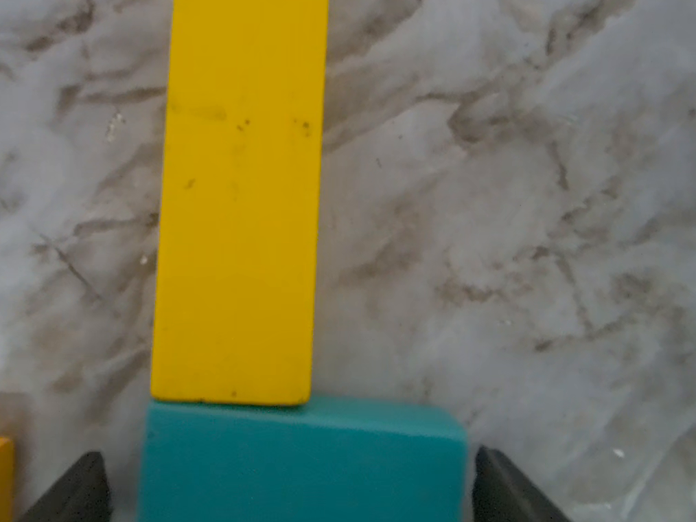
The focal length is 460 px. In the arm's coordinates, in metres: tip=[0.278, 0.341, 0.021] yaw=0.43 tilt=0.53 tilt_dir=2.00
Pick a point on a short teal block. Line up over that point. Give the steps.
Short teal block: pixel (300, 497)
Going straight down, the gripper lands at: (296, 477)
Offset right in the picture ≈ 0.000 m
Offset up in the picture ≈ 0.001 m
Picture right, in the arm's axes = (cos(yaw), sin(yaw)) = (cos(0.43), sin(0.43)) = (0.909, 0.417)
Picture up, in the arm's axes = (-sin(yaw), cos(yaw)) = (-0.417, 0.909)
Move = offset right · picture right + offset up · picture up = 0.000 · (0.909, 0.417) + 0.001 · (-0.417, 0.909) = (0.000, 0.001) m
Target = tip + move = (0.278, 0.341) + (0.000, 0.001) = (0.278, 0.342) m
Distance to move = √(0.000² + 0.001²) = 0.001 m
Lined up before the move (within 0.02 m)? 0.001 < 0.02, so yes
